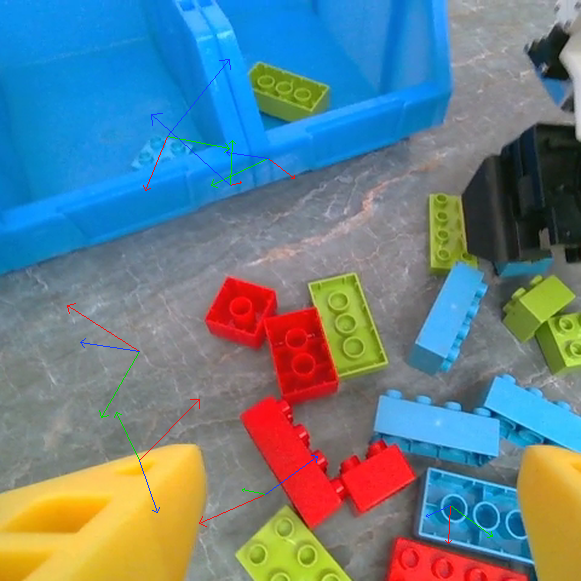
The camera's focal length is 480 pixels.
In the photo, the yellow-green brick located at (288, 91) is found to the left of the gripper.
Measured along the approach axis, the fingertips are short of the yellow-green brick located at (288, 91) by 32.9 cm.
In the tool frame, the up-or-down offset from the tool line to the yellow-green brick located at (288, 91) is 5.2 cm up.
